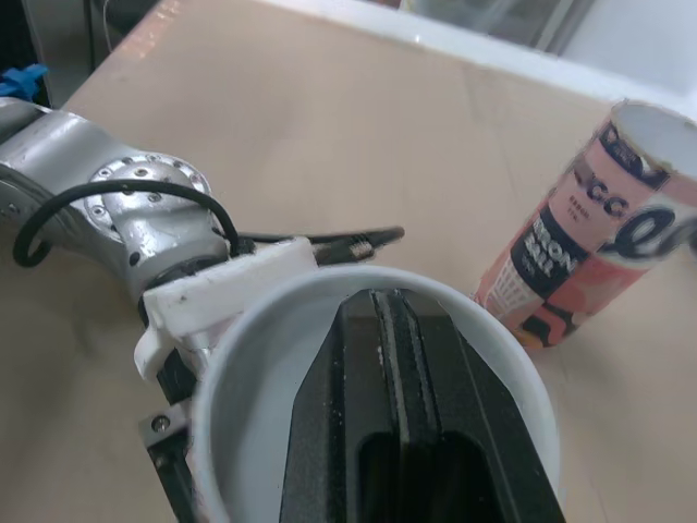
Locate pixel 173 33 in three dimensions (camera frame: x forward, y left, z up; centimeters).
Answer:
(42.8, 17.2, 23.0)

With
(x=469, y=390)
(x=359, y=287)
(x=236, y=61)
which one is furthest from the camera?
(x=236, y=61)

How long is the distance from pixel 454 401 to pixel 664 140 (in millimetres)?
199

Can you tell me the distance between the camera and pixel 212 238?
204 mm

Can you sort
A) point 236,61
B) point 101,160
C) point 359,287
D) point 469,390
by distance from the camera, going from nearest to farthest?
point 469,390 → point 359,287 → point 101,160 → point 236,61

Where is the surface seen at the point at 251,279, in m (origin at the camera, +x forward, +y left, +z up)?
(0.125, 0.028, -0.005)

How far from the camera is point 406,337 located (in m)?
0.075

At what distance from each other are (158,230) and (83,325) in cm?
8.2

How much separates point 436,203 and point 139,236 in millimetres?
236

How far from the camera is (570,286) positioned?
22.7cm

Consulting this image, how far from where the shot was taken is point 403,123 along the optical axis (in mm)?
419

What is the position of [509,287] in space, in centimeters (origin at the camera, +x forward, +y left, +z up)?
(25.7, -9.7, -1.4)

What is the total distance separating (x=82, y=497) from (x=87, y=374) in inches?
2.23

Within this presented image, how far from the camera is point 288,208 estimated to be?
1.024 feet

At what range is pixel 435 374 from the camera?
65 millimetres

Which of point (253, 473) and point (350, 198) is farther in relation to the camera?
point (350, 198)

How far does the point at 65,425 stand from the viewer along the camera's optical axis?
0.196 meters

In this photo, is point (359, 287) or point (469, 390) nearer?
point (469, 390)

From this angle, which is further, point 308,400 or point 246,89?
point 246,89

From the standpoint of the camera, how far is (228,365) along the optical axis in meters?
0.081

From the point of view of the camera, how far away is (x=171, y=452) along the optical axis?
6.12 inches

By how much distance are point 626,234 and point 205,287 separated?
187 millimetres

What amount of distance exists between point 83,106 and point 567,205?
35.0cm
